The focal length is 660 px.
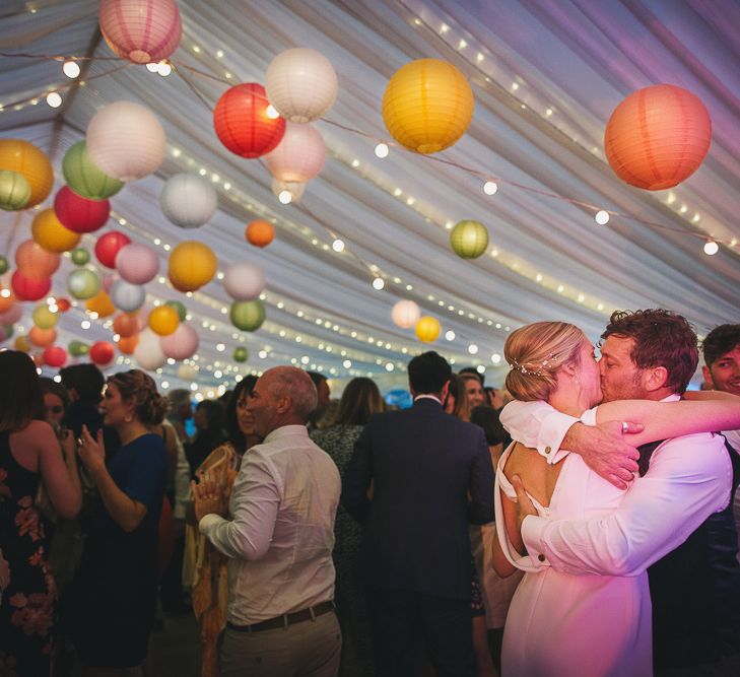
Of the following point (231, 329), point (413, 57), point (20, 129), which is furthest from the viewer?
point (231, 329)

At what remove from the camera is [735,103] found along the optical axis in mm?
3137

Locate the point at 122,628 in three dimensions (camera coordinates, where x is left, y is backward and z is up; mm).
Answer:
(794, -2127, -931)

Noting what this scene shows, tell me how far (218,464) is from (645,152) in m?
1.85

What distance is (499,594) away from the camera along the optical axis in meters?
2.63

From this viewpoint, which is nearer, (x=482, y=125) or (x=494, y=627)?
(x=494, y=627)

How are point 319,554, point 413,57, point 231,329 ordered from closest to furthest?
point 319,554
point 413,57
point 231,329

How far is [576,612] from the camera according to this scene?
4.13ft

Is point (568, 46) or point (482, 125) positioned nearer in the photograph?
point (568, 46)

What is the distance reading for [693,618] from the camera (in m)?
1.40

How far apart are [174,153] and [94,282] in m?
1.61

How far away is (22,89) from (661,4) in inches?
165

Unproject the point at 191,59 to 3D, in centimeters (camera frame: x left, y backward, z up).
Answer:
(124, -459, 193)

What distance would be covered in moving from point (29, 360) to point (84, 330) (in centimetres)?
1290

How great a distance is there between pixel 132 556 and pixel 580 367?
5.26ft

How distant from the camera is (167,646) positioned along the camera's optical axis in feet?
11.9

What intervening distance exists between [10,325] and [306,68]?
7.49 meters

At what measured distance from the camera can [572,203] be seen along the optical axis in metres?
4.61

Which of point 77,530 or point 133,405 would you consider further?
point 77,530

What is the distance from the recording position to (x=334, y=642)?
185 centimetres

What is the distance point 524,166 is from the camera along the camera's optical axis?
4242 mm

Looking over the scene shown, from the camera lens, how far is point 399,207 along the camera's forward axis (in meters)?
5.28

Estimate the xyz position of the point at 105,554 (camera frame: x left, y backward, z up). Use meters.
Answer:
(0.86, -2.15, -0.70)
